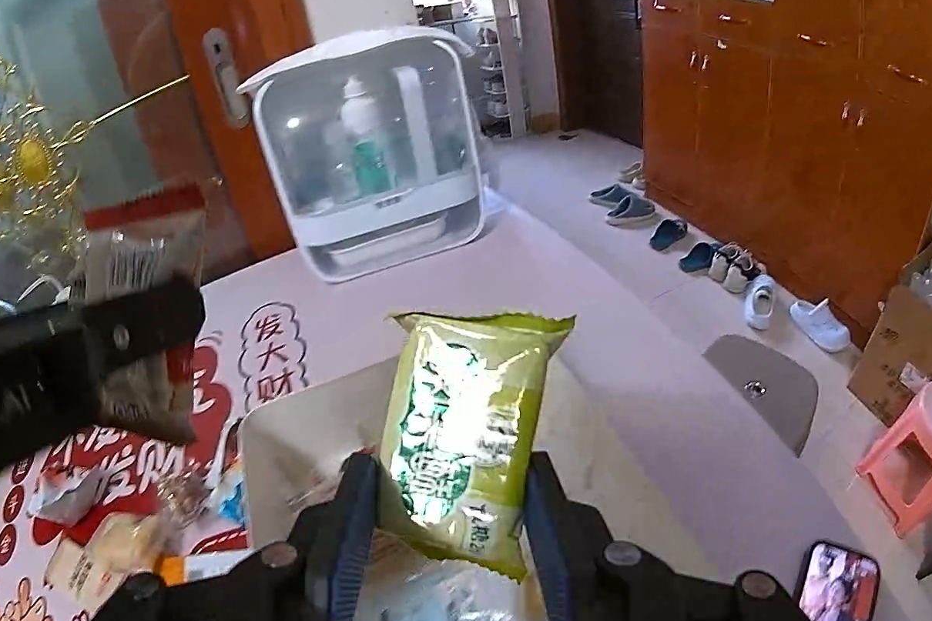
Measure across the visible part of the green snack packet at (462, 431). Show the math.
Actual size ≈ 6.3 cm
Edge pixels: (437, 558), (485, 317)
Apparent size = √((485 - 437)² + (558 - 317)²) = 246 px
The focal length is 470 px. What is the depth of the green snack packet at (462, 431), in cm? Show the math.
Distance = focal length × actual size / apparent size = 470 × 6.3 / 246 = 12.0 cm
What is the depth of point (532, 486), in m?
0.105
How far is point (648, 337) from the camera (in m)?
0.456
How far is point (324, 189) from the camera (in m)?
0.547
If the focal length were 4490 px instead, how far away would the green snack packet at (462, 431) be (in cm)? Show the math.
Distance = focal length × actual size / apparent size = 4490 × 6.3 / 246 = 115.0 cm
